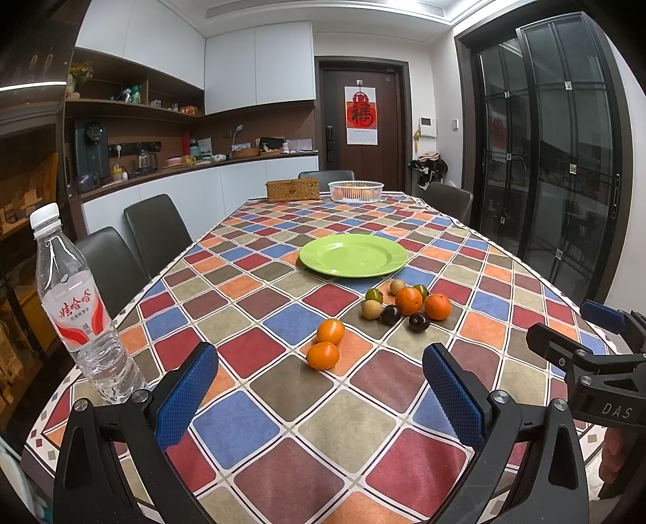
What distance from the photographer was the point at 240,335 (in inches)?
12.36

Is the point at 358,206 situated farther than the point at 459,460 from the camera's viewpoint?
Yes

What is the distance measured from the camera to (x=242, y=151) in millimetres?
1996

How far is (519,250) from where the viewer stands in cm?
128.2

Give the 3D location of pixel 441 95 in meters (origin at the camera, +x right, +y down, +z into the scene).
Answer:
(1.207, -1.786, 1.785)

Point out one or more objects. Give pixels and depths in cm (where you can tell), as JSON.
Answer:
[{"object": "plate", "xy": [353, 255], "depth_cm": 52.5}, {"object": "bench", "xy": [283, 464], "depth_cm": 16.1}, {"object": "bottle", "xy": [77, 306]}]

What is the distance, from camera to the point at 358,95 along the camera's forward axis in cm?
210.2

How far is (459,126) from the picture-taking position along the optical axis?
1.643m

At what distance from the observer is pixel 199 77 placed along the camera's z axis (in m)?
1.494

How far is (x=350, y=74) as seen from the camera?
1.988 m

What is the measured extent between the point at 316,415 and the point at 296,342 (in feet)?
0.364

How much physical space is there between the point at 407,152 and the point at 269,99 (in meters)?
1.466

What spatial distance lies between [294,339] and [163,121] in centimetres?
224.6

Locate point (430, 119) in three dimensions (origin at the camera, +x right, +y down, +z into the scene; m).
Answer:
(1.144, -1.613, 2.033)

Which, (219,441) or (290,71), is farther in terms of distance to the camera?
(290,71)

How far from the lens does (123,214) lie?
0.834 m

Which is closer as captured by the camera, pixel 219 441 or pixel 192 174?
pixel 219 441

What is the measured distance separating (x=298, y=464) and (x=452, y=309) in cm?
30.2
